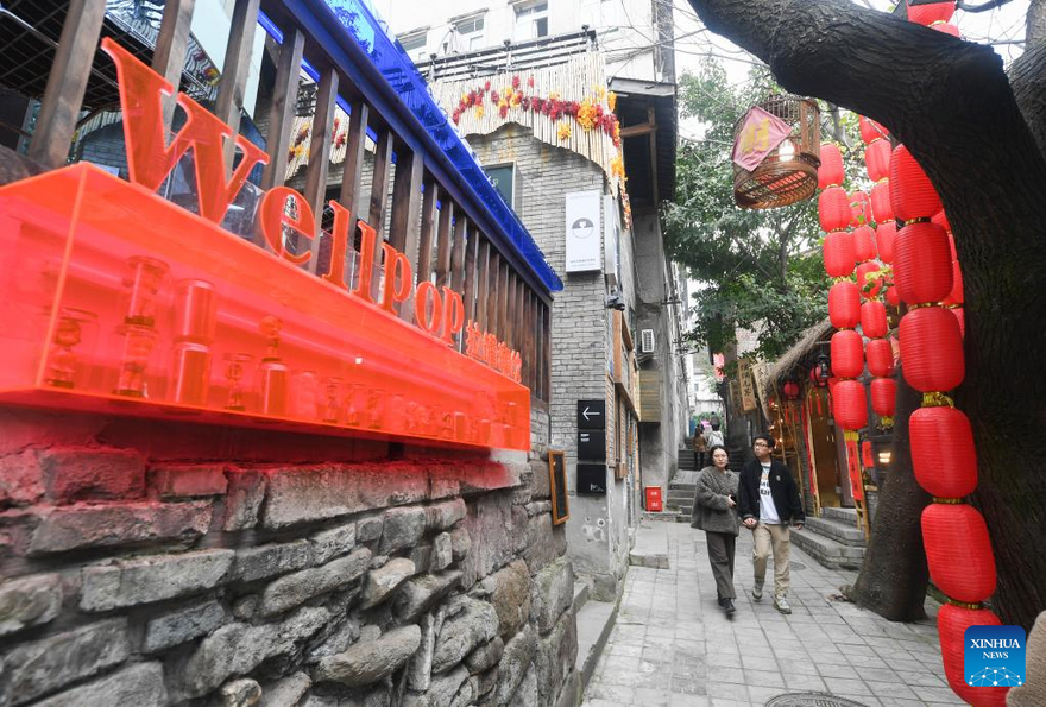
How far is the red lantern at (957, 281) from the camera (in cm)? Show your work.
Edges: (958, 261), (949, 306)
Real size ~ 33.9 cm
Size in the image = sqrt((958 - 949)**2 + (306 - 261)**2) = 46 px
Focal length ~ 500 px
Distance = focal length * real size / size in the image = 500 * 33.9 / 46 = 368.5 cm
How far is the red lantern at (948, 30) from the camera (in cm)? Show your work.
Edges: (930, 26), (961, 36)
Real size ~ 26.8 cm
Size in the image = sqrt((961 - 930)**2 + (36 - 26)**2) = 33 px
Distance = focal length * real size / size in the image = 500 * 26.8 / 33 = 406.1 cm
